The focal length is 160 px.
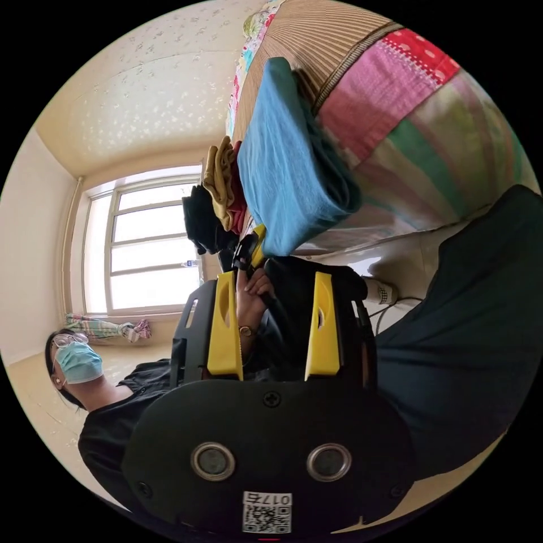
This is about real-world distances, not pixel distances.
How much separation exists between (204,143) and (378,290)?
2.380m

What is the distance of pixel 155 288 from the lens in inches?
61.76

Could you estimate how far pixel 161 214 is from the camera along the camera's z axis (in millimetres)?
1618

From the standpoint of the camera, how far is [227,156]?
0.449m

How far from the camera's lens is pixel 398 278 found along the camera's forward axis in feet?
1.824

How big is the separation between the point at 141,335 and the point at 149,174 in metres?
1.979

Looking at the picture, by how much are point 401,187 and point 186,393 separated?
237 millimetres

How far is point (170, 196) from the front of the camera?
66.43 inches

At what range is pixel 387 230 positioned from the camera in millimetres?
268

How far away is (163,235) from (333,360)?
2.081 m

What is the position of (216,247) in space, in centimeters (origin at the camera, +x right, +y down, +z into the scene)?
(-29.0, -15.3, 80.8)

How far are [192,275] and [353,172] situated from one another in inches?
72.31

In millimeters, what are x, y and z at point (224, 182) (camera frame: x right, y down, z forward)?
(-152, -310, 460)

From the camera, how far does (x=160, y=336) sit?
4.648ft

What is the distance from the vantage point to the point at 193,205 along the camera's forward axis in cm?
68.4

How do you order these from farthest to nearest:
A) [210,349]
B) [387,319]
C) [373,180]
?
[387,319], [373,180], [210,349]

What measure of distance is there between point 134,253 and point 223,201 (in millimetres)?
1883

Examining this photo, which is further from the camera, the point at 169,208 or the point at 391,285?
the point at 169,208

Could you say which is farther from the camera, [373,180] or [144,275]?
[144,275]

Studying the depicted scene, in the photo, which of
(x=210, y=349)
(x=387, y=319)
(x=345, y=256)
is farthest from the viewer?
(x=345, y=256)

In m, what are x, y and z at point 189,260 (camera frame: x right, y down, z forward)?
(-0.918, -0.178, 1.658)

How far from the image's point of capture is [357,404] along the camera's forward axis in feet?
0.130

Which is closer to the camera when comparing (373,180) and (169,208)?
(373,180)
